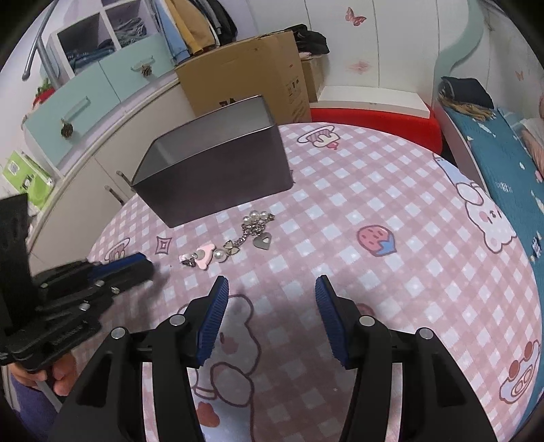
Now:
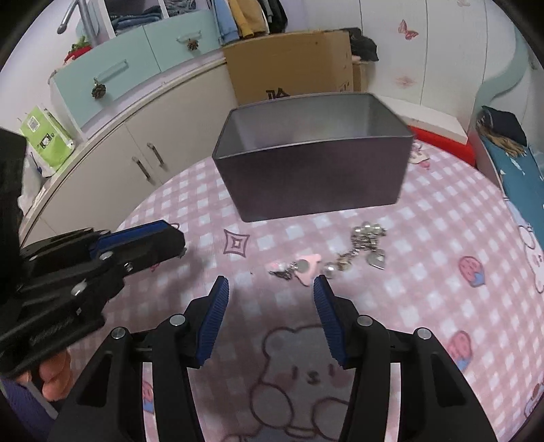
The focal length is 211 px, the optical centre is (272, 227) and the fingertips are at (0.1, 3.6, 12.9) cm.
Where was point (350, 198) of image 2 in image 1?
[247, 193]
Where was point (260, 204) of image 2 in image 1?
[177, 212]
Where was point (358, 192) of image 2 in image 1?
[253, 186]
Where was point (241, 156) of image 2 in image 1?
[151, 177]
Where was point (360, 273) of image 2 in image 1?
[247, 255]
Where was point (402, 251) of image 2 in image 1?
[289, 230]
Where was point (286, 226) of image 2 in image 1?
[196, 226]
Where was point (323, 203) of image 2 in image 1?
[224, 202]
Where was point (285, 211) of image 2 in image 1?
[195, 214]
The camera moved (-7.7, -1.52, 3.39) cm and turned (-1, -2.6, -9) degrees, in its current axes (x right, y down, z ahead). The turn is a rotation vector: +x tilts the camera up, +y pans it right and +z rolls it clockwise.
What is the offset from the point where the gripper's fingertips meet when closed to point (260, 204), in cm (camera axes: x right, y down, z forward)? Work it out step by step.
In image 1: (177, 212)
Lens distortion: too large to triangulate
Depth by eye ≈ 16.4 cm
Right of the camera = (x - centre x) · depth / focal length = (260 - 272) · 16.4 / 211 = -0.9 cm
Down from the camera = (y - centre y) · depth / focal length = (204 - 227) · 16.4 / 211 = -1.8 cm
Offset = (right, down, depth) - fingertips = (-0.9, -1.8, 16.4) - (0.1, 3.6, 12.9) = (-1.0, -5.4, 3.5) cm
Is that point where the fingertips would close? no
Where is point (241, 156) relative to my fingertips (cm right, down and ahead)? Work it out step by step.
In image 1: (151, 177)
Lens distortion: too large to triangulate
Depth by eye ≈ 12.7 cm
Right of the camera ≈ -2.0 cm
Down from the camera ≈ -4.5 cm
Offset = (right, down, depth) - fingertips = (-2.0, -4.5, 12.7) - (0.1, 3.6, 12.9) = (-2.1, -8.1, -0.2) cm
Is that point where the fingertips would close? no
